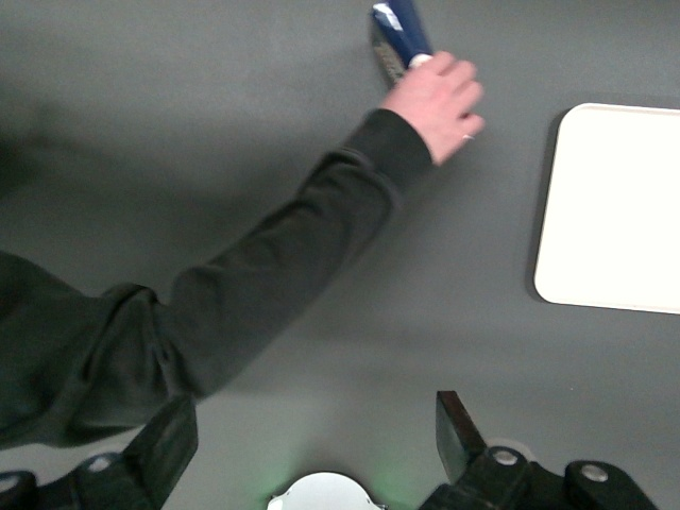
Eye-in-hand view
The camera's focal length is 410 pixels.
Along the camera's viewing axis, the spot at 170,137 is 18.5 inches out.
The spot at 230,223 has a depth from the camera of 19.7 inches.
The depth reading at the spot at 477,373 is 22.8 inches.
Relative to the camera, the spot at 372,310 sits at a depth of 21.8 inches.
